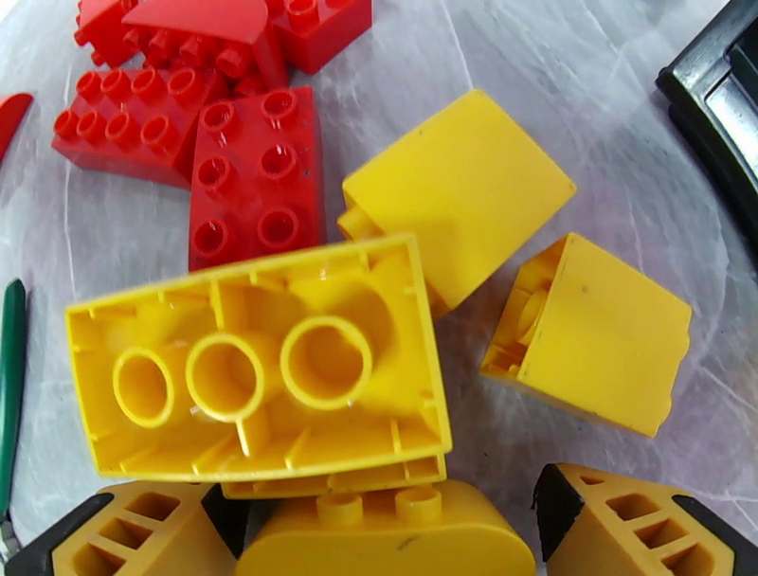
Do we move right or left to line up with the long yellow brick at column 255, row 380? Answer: left
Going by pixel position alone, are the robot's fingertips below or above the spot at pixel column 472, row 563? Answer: above
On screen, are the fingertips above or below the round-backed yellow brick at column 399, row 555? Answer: above
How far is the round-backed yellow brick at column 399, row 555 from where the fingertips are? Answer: about 2.8 cm
